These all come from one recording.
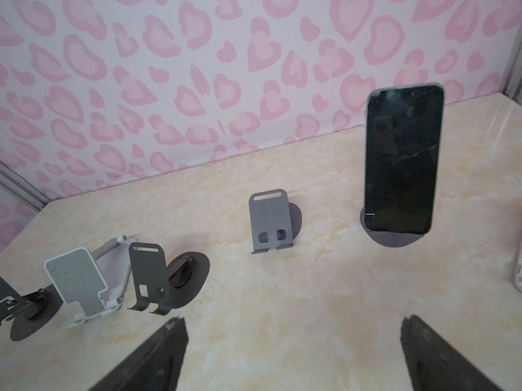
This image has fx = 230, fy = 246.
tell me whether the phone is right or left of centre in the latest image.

right

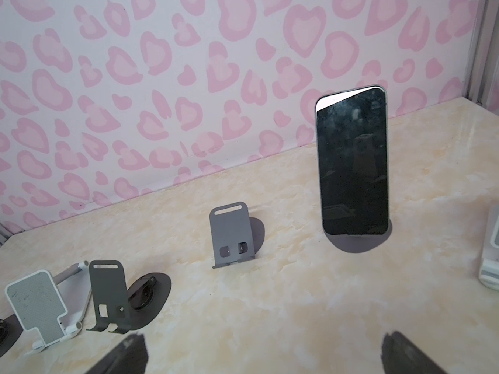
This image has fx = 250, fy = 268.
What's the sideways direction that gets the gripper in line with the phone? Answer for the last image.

right

